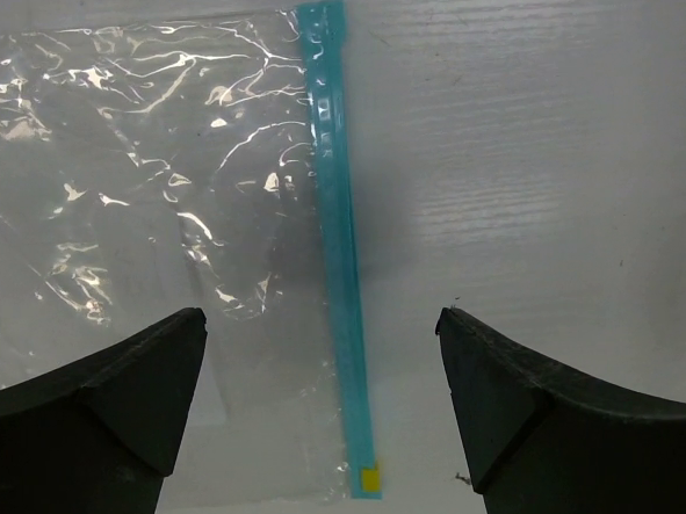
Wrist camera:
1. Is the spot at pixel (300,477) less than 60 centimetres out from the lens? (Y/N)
Y
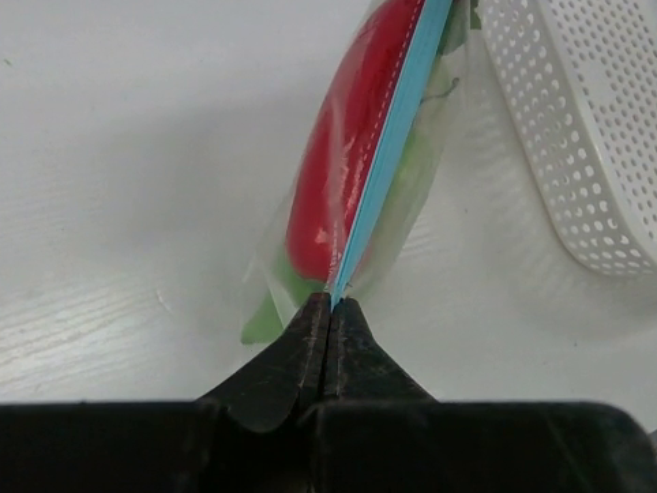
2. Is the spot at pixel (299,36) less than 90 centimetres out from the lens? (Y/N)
Y
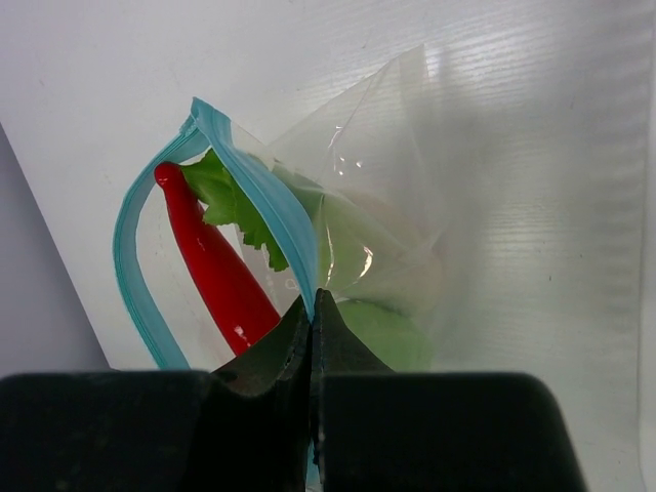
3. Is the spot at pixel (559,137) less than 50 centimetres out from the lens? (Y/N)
Y
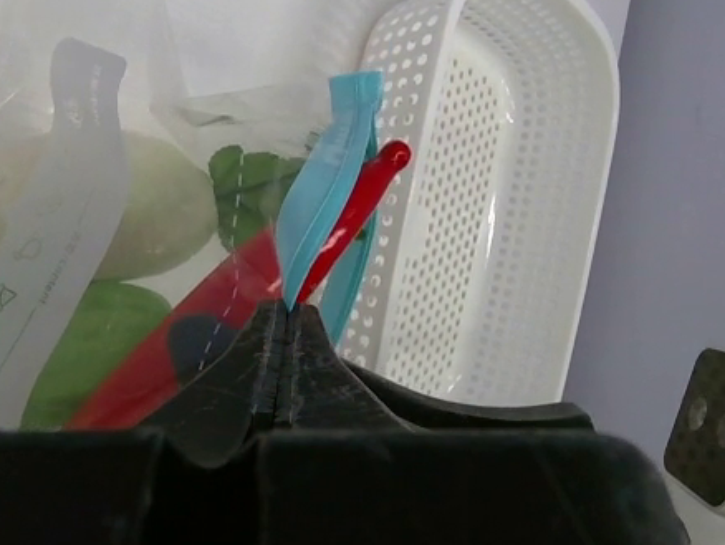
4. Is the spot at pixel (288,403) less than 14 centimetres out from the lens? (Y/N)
Y
